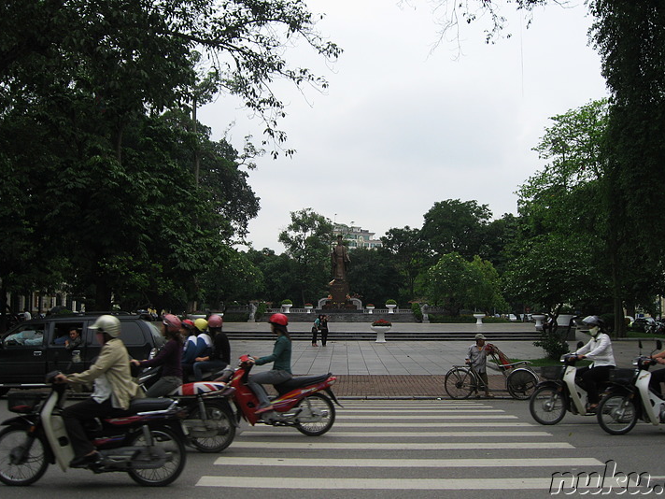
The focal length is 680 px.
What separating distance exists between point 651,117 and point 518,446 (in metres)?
8.75

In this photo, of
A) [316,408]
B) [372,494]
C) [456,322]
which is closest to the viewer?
[372,494]

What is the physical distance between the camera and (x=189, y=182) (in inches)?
1251

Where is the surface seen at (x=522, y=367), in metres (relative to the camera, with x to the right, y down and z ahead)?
(4.27, 2.66, 15.18)

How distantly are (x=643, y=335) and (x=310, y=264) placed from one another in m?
43.3

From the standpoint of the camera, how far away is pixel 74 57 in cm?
1381

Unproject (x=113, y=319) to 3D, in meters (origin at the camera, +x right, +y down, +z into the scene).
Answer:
(-2.20, 0.70, 6.87)

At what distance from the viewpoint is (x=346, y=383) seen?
1798cm

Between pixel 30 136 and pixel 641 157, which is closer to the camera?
pixel 641 157

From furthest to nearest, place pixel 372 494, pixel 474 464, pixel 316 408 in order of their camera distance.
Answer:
1. pixel 316 408
2. pixel 474 464
3. pixel 372 494

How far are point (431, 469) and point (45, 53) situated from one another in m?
10.5

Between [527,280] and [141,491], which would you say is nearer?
[141,491]

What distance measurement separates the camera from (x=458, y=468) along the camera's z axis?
751 cm

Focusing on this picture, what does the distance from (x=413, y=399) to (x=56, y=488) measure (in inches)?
386

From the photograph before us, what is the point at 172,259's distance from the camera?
1120 inches

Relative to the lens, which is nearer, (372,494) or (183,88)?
(372,494)

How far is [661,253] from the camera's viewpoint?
1771 centimetres

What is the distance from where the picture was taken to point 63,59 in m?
13.7

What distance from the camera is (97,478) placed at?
7.11 meters

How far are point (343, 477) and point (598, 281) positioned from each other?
20.0 metres

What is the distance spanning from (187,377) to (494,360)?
8528 mm

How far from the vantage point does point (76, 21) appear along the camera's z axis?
1250 cm

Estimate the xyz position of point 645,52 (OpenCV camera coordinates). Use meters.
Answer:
(6.61, -4.15, 14.20)
